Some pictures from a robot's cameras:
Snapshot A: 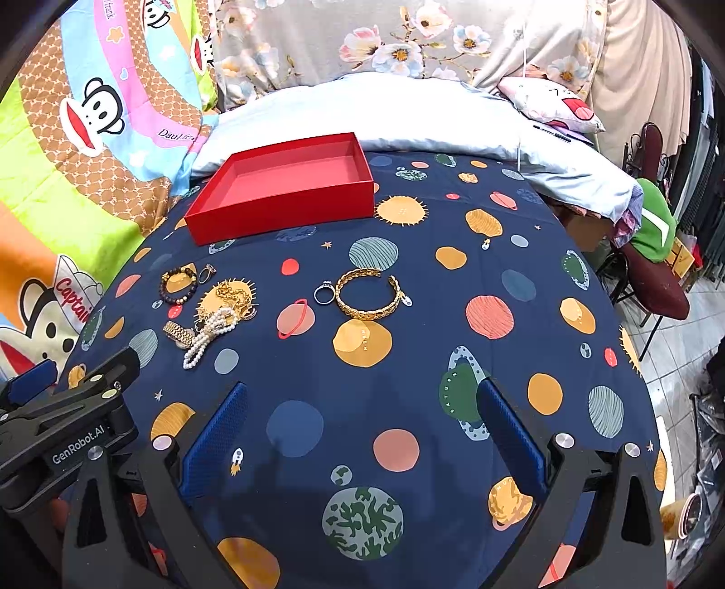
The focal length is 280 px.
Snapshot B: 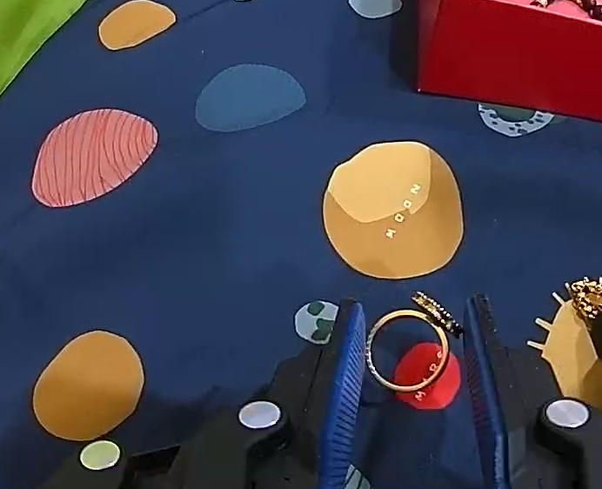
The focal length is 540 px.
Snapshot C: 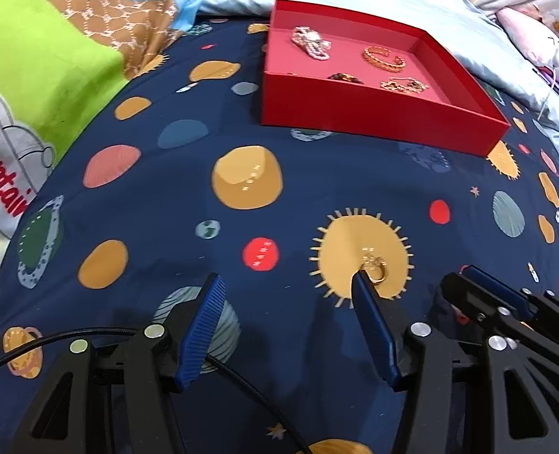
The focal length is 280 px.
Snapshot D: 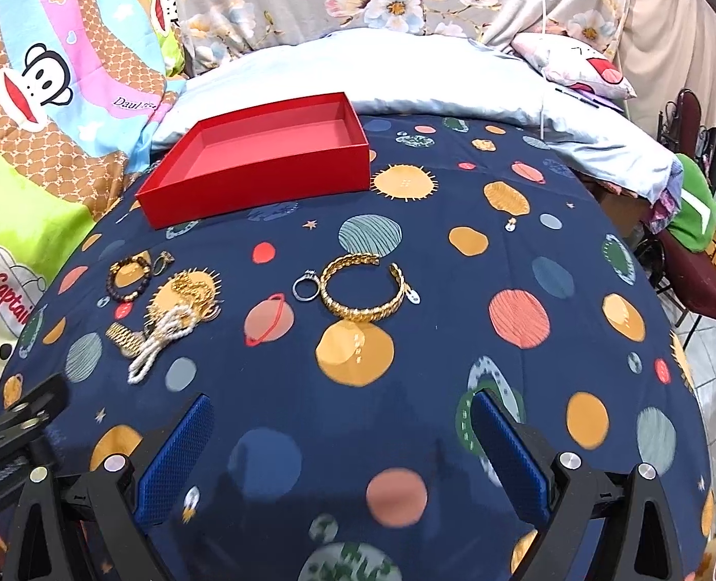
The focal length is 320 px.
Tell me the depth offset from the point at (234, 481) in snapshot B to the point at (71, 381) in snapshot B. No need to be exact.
By about 7 cm.
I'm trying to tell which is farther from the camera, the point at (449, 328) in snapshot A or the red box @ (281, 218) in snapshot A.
That's the red box @ (281, 218) in snapshot A.
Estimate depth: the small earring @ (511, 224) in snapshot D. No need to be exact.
Maybe 26 cm.
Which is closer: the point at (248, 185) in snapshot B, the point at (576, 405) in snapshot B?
Closer: the point at (576, 405) in snapshot B
